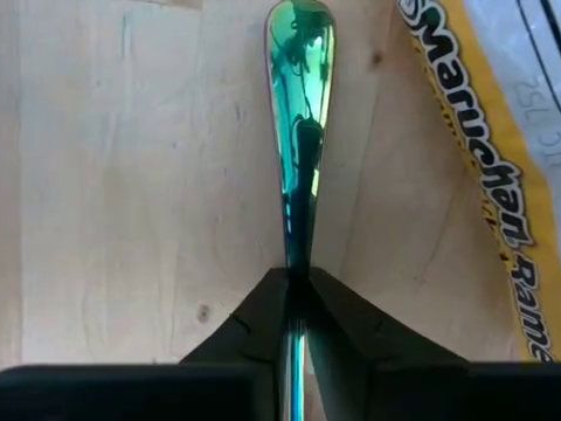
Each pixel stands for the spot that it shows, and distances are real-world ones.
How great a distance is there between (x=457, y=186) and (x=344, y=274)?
3.6 cm

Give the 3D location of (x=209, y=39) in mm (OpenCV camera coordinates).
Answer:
(-17, -40, 89)

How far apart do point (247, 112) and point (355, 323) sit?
5.5cm

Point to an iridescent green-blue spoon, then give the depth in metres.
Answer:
(297, 129), 0.089 metres

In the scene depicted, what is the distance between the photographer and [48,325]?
0.352 feet

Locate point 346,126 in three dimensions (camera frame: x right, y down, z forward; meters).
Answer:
(0.016, -0.020, 0.094)

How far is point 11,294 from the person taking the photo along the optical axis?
10.5 centimetres

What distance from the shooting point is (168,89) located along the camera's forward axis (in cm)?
9.1

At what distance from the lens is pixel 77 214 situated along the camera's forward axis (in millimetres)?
99

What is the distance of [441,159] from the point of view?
96 mm

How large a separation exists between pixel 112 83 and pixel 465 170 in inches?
3.54

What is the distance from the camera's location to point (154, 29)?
0.289 feet

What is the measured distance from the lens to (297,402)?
0.11 meters

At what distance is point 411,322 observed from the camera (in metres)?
0.11
